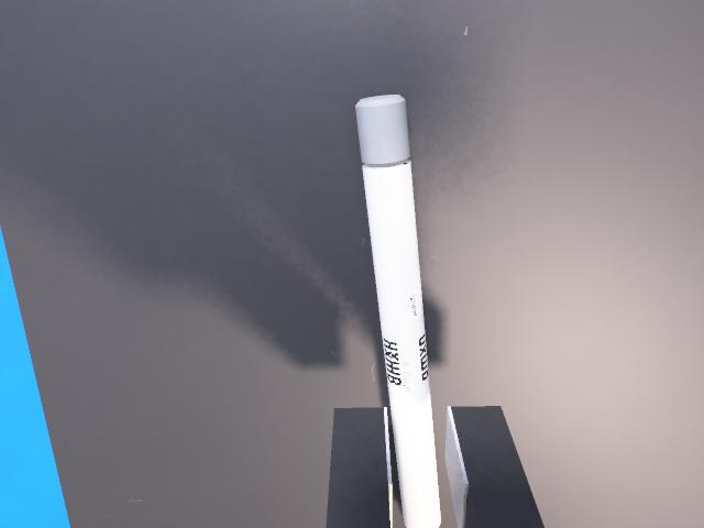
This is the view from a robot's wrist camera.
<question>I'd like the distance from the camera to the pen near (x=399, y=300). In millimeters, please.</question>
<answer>117mm</answer>
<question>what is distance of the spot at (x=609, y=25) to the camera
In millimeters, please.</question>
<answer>105mm</answer>
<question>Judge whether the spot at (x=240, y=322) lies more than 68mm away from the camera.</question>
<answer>yes</answer>
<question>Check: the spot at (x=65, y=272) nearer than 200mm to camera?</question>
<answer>yes</answer>
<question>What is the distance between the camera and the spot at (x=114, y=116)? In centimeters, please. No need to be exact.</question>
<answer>11cm</answer>
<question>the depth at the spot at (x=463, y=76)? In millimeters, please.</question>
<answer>109mm</answer>
